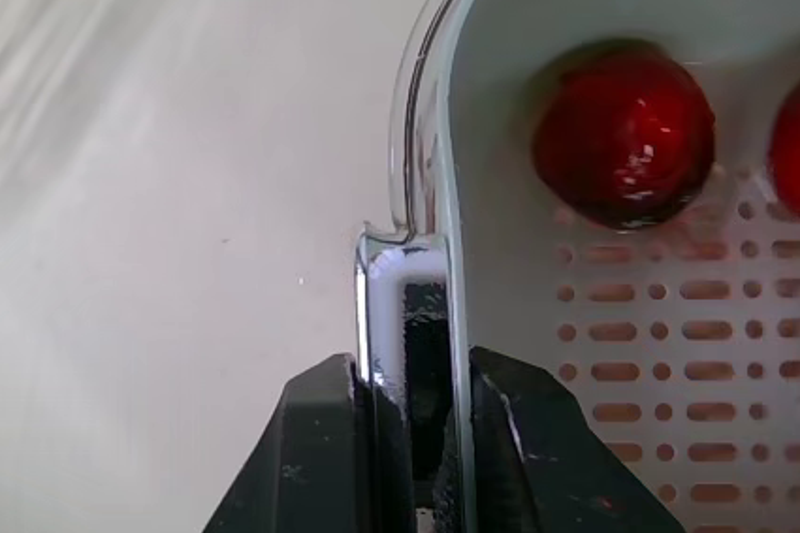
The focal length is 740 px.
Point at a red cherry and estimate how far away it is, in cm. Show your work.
Location: (624, 144)
Edges: (591, 217), (667, 59)
Span in pixels = √((667 − 591)² + (217 − 59)²) = 175 px
Physical span ≈ 2.9 cm
Distance from the camera = focal length × physical span / span in pixels = 740 × 2.9 / 175 = 12.3 cm
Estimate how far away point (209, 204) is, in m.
0.178
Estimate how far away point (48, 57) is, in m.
0.187
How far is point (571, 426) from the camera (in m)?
0.072
